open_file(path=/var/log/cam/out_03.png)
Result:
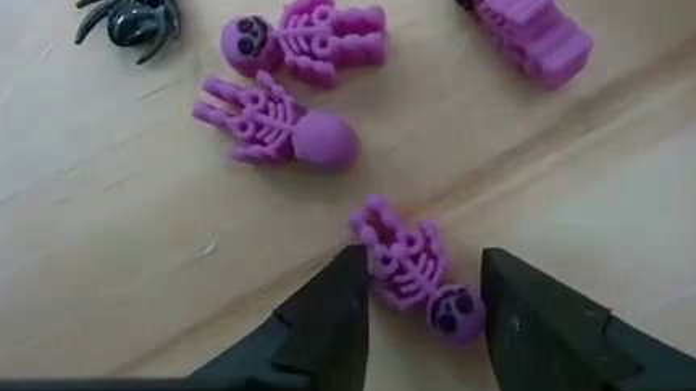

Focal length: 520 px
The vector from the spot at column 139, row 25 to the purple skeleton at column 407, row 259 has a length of 81 millimetres.
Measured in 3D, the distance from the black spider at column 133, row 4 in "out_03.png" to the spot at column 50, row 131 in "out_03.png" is 36 millimetres.
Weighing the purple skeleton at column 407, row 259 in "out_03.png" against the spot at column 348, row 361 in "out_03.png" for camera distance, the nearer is the spot at column 348, row 361 in "out_03.png".
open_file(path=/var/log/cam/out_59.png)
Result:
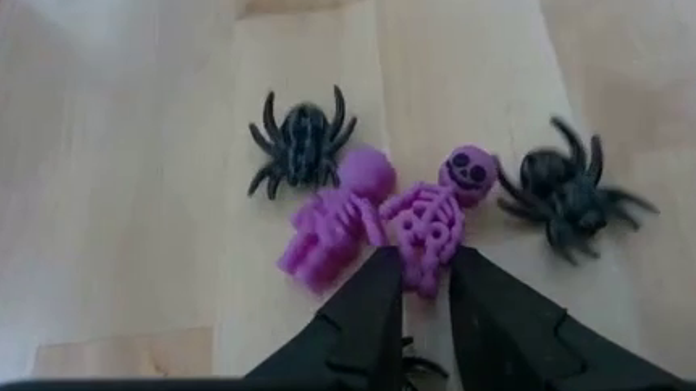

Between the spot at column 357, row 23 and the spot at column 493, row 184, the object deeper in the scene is the spot at column 357, row 23.
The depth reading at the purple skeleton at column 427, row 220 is 104 millimetres.
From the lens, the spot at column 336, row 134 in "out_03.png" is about 107 millimetres away.
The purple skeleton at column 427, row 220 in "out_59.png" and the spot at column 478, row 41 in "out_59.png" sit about 61 millimetres from each other.
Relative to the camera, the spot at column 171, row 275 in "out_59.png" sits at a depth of 126 millimetres.
